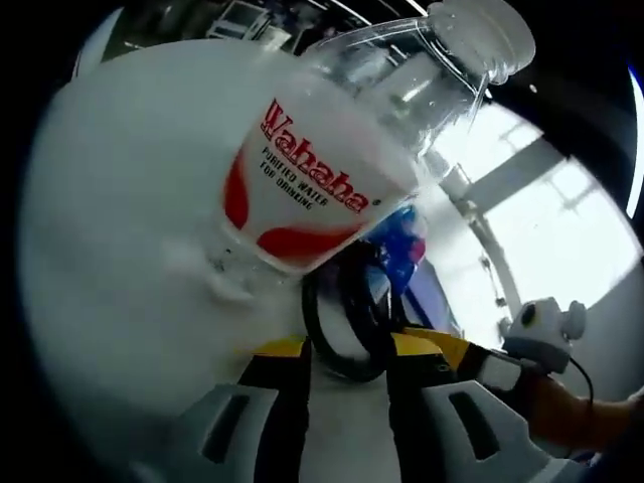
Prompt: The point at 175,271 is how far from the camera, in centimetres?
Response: Maybe 9.4cm.

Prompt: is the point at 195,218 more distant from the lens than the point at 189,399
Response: yep

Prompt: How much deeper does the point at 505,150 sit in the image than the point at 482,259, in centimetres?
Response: Around 128.9cm deeper.

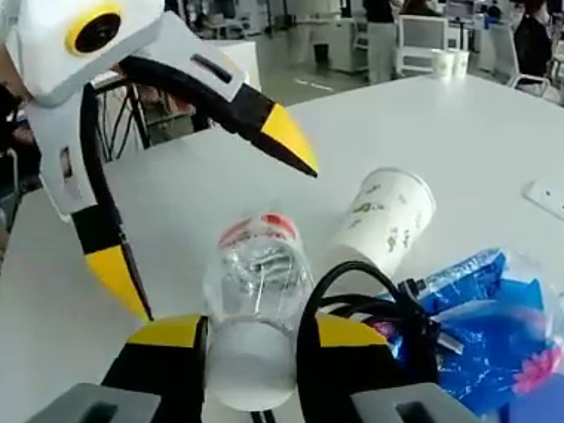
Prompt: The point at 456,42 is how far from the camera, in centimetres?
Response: Maybe 255.1cm.

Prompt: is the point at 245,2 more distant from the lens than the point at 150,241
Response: yep

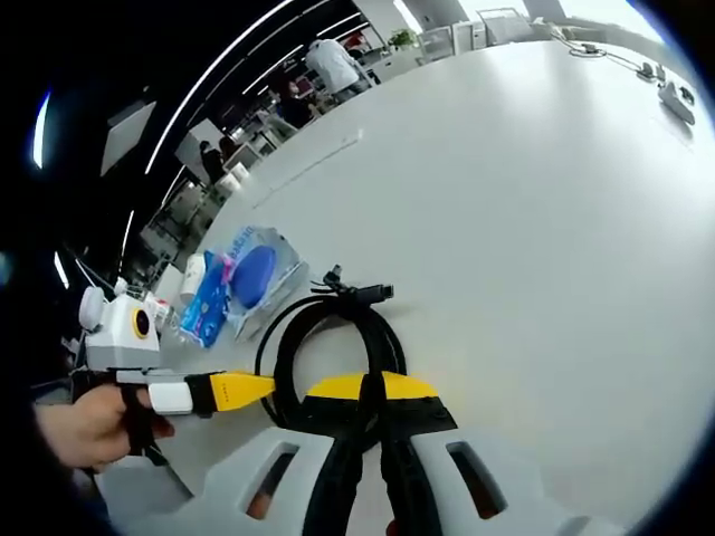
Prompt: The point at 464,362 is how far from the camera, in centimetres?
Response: Maybe 10.7cm.

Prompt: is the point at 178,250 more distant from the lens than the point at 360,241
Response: yep

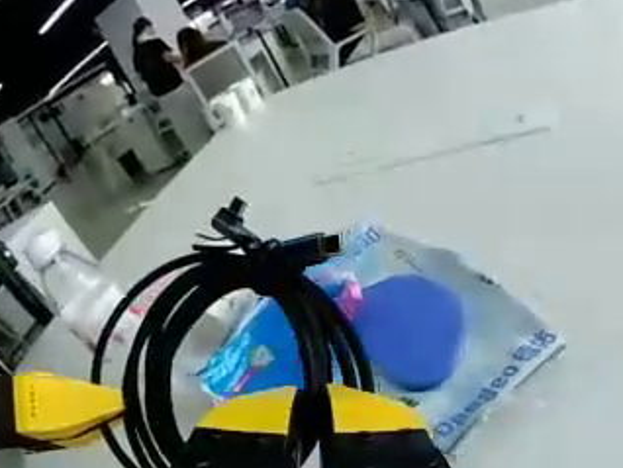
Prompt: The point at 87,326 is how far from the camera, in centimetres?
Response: Maybe 27.8cm.

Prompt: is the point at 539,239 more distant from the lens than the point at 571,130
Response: nope

